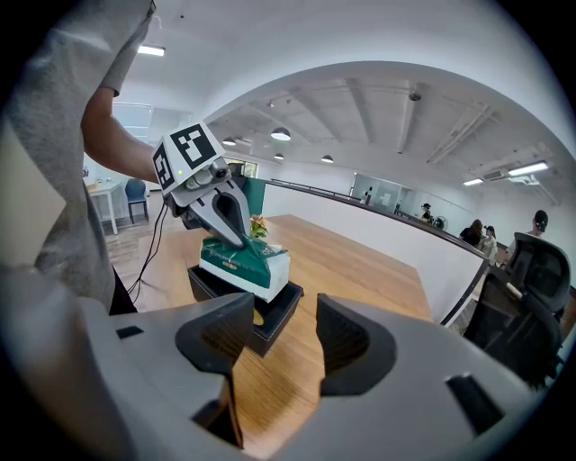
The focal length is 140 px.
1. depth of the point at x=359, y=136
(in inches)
171.8 inches from the camera.
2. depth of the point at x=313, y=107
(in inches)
132.7 inches from the camera.
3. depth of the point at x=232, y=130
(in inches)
182.8 inches from the camera.
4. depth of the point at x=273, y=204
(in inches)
51.6 inches from the camera.
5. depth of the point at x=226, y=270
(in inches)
7.8 inches from the camera.
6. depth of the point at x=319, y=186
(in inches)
241.0 inches from the camera.
